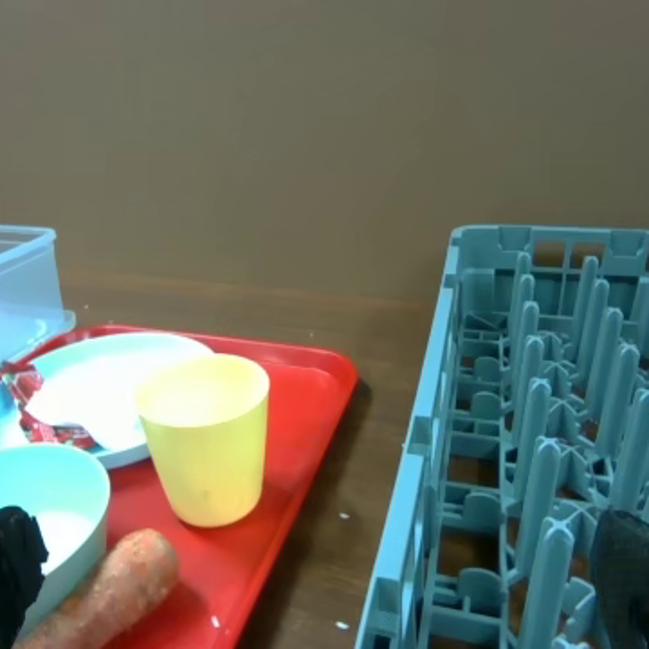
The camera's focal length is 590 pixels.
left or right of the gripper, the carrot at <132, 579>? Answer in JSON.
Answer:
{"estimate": "left"}
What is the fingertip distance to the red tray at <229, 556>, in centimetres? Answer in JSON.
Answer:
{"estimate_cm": 25.6}
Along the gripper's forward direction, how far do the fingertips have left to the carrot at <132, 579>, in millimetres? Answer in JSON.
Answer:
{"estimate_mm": 128}
